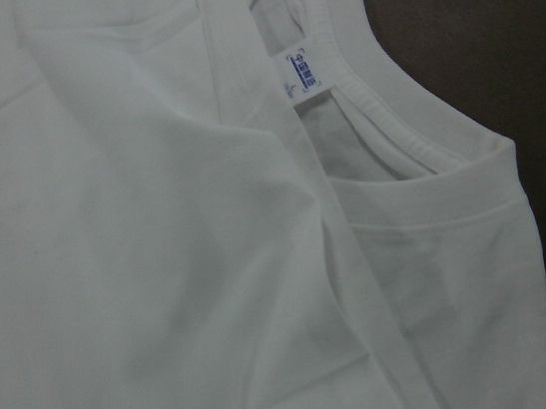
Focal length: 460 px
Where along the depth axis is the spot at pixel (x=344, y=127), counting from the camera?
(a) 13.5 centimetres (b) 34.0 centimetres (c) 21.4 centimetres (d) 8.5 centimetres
c
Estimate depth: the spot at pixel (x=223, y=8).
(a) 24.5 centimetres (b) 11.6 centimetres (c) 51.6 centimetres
a
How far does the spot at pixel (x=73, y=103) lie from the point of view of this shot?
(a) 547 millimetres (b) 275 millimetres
b
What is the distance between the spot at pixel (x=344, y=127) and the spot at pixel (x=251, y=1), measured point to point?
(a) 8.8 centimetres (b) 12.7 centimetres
a
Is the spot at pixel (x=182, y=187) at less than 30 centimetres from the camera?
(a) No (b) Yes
b
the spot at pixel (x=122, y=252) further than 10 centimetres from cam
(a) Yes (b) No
a
